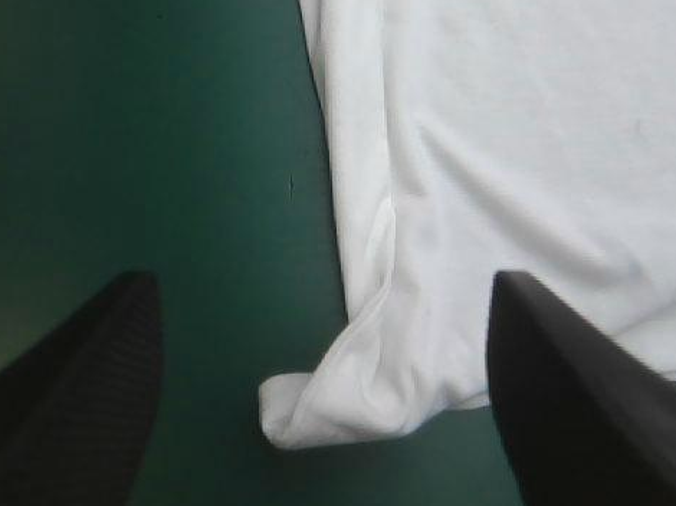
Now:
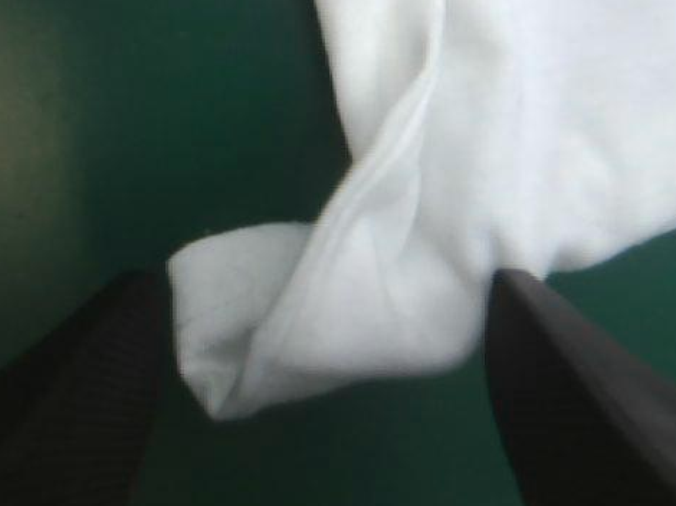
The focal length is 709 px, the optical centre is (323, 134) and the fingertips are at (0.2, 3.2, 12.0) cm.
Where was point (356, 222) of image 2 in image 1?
[348, 353]
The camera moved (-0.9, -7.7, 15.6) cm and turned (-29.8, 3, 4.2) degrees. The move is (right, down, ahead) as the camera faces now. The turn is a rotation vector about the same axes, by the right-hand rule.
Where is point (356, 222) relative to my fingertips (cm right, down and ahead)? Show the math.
In image 1: (348, 353)
Lens distortion: small
Corrected for the turn = (348, 353) rotated by (29.8, -3, -4.2) degrees = (312, -26)
Shift in y = -26 - 222 = -248 px
Pixels from centre = -26 - 134 = -160 px
Depth = (focal length * move down - pixels from centre * move ahead) / shift = (709 * (-7.7) - (-160) * 15.6) / (-248) = (-5459.3 - (-2496)) / (-248) = -2963.3 / (-248) = 11.9 cm
Right of the camera = (x - centre x) * depth / focal length = (356 - 323) * 11.9 / 709 = 0.6 cm
Down from the camera = (y - centre y) * depth / focal length = (222 - 134) * 11.9 / 709 = 1.5 cm
Offset = (right, down, depth) - fingertips = (0.6, 1.5, 11.9) - (0.2, 3.2, 12.0) = (0.4, -1.7, -0.1) cm
Is that point where the fingertips would close? maybe
